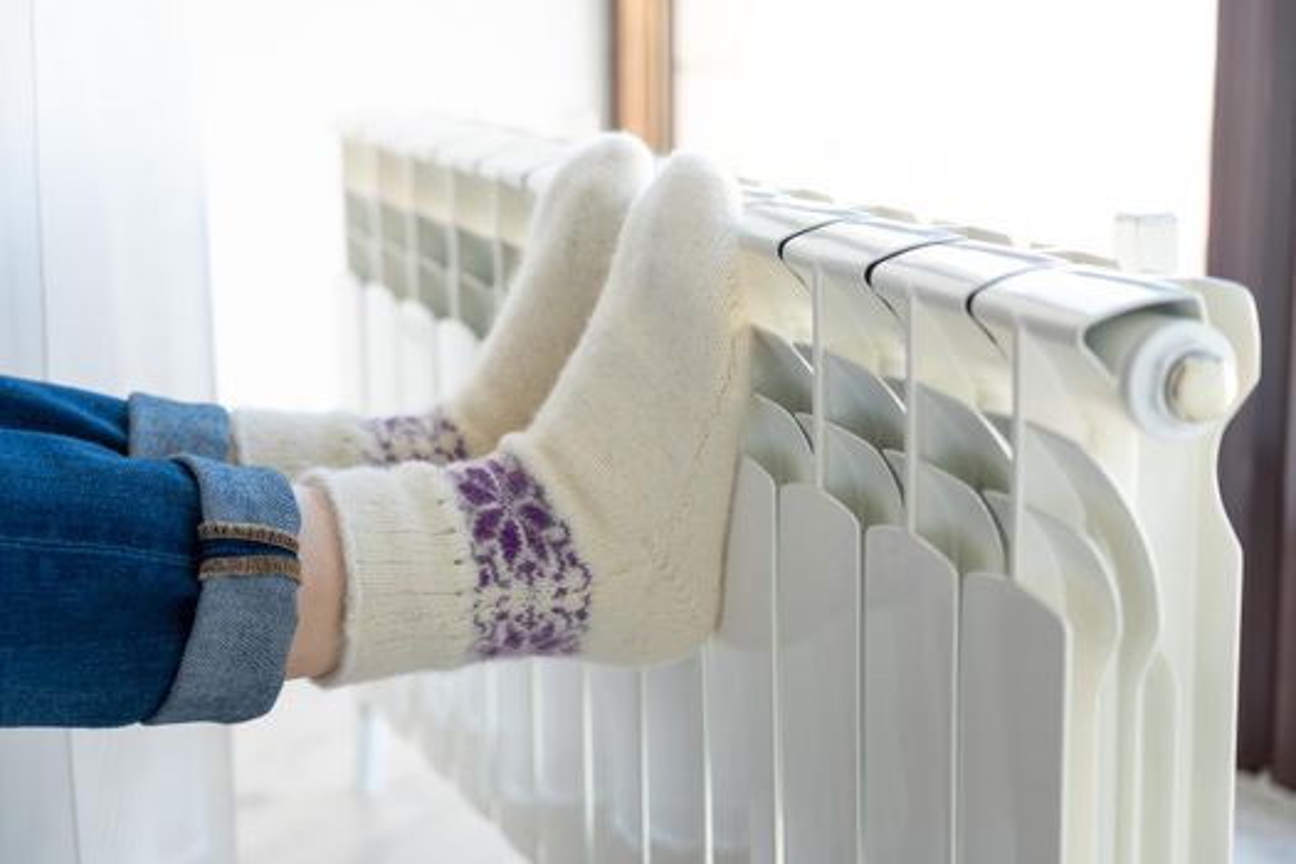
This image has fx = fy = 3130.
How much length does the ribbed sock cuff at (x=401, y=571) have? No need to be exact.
0.1m.
